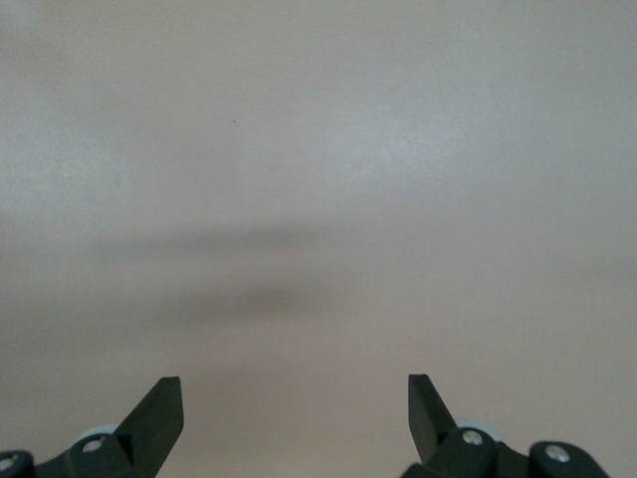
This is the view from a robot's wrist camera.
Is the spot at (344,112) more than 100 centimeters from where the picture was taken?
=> No.
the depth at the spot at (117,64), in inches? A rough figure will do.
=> About 20 inches.
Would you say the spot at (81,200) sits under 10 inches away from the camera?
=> No.
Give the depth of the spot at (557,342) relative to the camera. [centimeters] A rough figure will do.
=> About 56 centimeters.
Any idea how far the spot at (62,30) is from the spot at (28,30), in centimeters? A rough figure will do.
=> About 5 centimeters.
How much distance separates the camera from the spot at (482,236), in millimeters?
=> About 540 millimeters.
